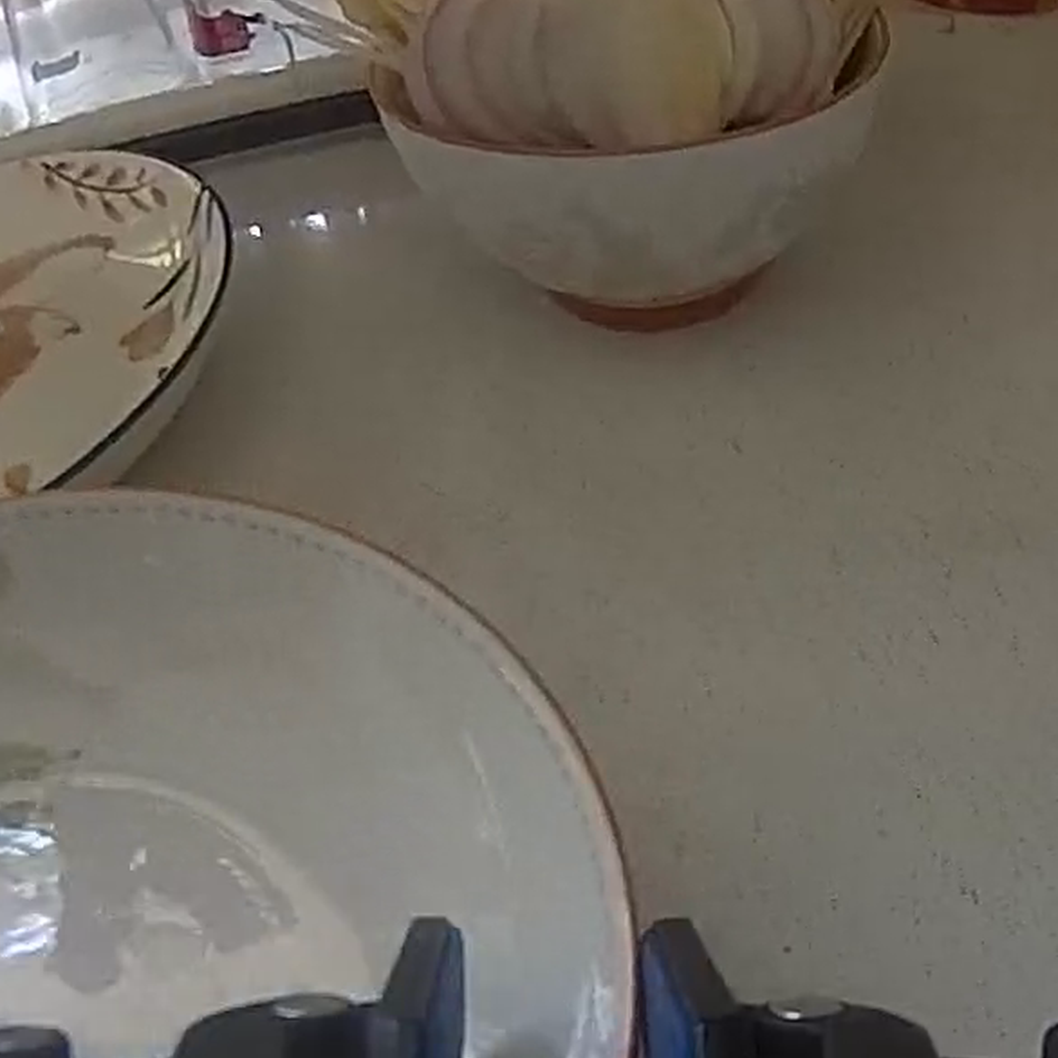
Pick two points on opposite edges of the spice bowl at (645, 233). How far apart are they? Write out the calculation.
True size ≈ 8.8 cm
Opposite edges: (438, 211), (851, 164)
Size in pixels = √((851 − 438)² + (211 − 164)²) = 416 px
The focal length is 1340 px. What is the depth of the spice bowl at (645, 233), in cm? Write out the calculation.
Depth = focal length × true size ÷ size in pixels = 1340 × 8.8 ÷ 416 = 28.3 cm
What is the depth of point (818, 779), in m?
0.224
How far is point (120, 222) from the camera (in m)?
0.357
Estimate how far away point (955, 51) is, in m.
0.395
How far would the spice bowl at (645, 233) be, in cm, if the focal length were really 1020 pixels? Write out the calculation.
Depth = focal length × true size ÷ size in pixels = 1020 × 8.8 ÷ 416 = 21.6 cm
